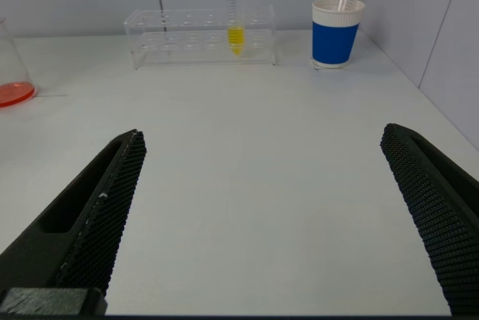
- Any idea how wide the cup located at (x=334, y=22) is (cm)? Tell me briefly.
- The cup located at (x=334, y=22) is roughly 6.3cm across.
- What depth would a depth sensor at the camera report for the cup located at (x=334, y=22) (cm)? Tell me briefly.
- The cup located at (x=334, y=22) is at a depth of 45.1cm.
